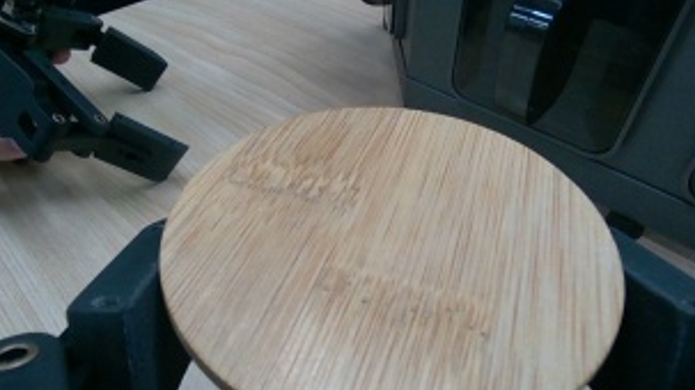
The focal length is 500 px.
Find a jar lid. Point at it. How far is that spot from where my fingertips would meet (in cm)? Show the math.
Where the fingertips would meet: pixel (369, 245), depth ~ 11.2 cm
Jar lid: pixel (393, 274), depth ~ 6.9 cm
Forward = object depth - fingertip depth = 6.9 - 11.2 = -4.3 cm
Right of the fingertips ~ 0.0 cm
Down from the fingertips ~ 0.1 cm
Straight-line distance = sqrt(forward**2 + right**2 + down**2) = sqrt((-4.3)**2 + 0.0**2 + 0.1**2) = 4.3 cm
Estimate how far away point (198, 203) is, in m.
0.080
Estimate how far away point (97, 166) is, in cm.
22.7
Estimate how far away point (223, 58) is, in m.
0.300
